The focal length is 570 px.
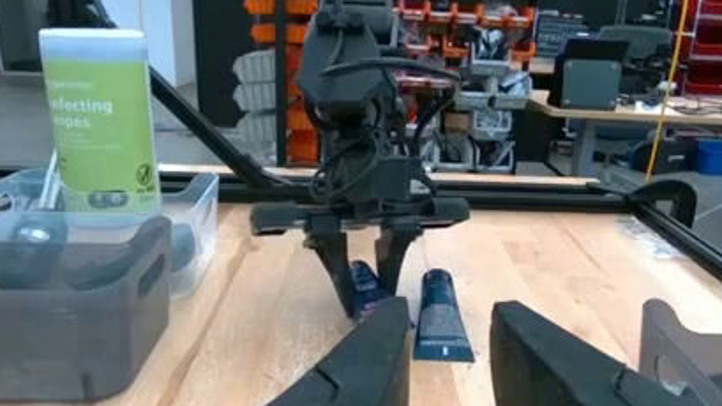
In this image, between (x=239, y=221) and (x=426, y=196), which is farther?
(x=239, y=221)

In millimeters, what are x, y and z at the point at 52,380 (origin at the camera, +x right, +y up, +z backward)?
(-187, -108, -352)

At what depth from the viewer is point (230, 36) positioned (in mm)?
3742

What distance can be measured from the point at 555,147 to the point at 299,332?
3.238 meters

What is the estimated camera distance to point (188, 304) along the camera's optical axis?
48.4 cm

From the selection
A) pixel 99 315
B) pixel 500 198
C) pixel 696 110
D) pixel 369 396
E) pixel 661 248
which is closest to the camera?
pixel 369 396

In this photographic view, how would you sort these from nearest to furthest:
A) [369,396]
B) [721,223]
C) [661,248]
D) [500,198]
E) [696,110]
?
[369,396] → [661,248] → [500,198] → [696,110] → [721,223]

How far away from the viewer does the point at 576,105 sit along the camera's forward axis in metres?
2.166

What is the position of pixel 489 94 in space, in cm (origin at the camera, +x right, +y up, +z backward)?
(50.0, 41.7, -220.3)

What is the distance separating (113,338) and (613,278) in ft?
1.474

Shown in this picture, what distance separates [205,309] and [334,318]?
108mm

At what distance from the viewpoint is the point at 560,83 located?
7.060ft

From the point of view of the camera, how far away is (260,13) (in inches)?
99.77

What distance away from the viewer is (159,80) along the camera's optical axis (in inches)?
27.98

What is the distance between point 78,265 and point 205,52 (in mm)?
3577

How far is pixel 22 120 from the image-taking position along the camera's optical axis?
3.712 meters

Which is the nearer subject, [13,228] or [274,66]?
[13,228]

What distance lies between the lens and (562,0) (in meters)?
3.758

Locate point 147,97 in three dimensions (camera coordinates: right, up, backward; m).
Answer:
(-0.233, 0.114, -0.643)

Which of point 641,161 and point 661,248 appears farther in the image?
point 641,161

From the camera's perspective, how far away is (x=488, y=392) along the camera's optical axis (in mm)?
377

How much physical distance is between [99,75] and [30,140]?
3.066 meters

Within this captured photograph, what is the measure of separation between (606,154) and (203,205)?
3260mm
